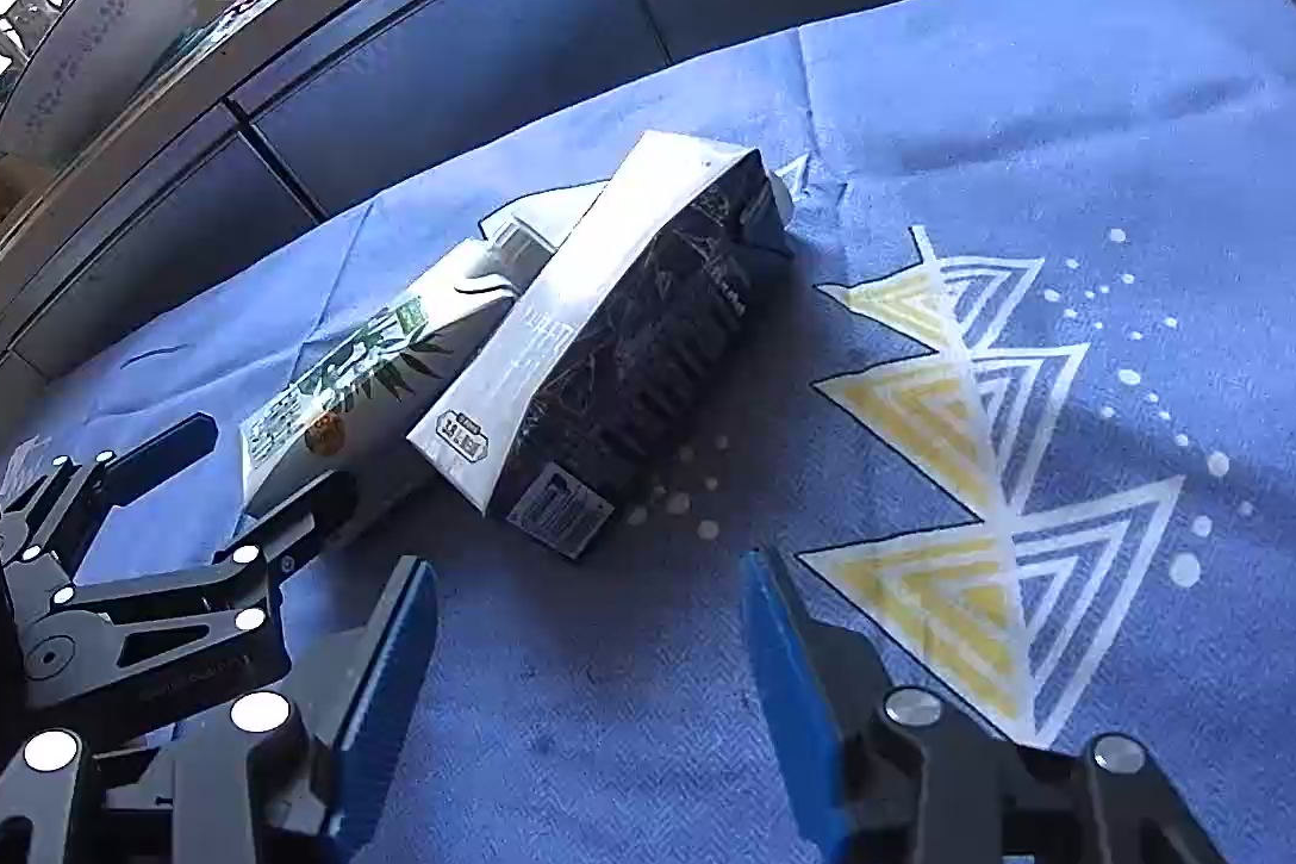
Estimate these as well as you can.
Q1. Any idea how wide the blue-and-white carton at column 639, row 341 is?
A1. roughly 5.9 cm

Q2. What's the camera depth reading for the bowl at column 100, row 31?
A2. roughly 56.6 cm

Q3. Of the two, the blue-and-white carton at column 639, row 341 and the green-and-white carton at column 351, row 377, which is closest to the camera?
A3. the blue-and-white carton

